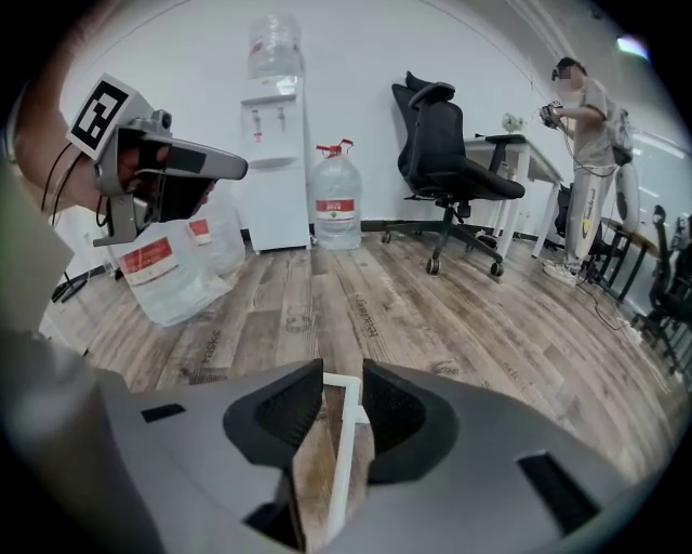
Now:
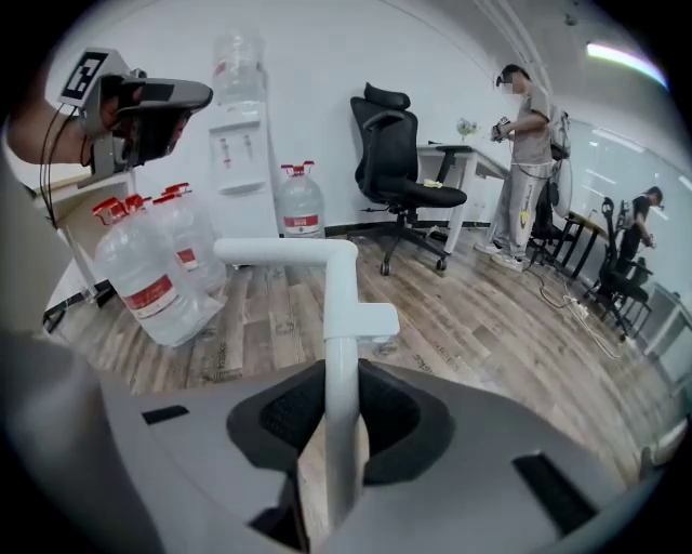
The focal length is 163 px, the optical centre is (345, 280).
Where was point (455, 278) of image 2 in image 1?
[513, 286]
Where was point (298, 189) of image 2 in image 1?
[334, 170]
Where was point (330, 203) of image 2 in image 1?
[368, 193]
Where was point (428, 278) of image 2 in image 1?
[484, 283]
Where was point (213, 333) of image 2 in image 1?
[210, 318]
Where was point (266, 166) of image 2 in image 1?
[300, 143]
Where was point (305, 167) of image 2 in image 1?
[343, 146]
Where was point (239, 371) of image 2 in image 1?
[225, 372]
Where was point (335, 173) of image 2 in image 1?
[375, 161]
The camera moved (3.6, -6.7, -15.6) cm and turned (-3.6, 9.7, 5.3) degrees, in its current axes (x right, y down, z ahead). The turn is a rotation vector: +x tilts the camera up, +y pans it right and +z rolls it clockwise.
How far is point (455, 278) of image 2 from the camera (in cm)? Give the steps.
Same point in image 1: (513, 286)
Lens distortion: too large to triangulate
Depth ~ 82.5 cm
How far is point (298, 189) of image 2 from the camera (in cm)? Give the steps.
Same point in image 1: (334, 170)
Lens distortion: too large to triangulate
Depth ~ 77.2 cm
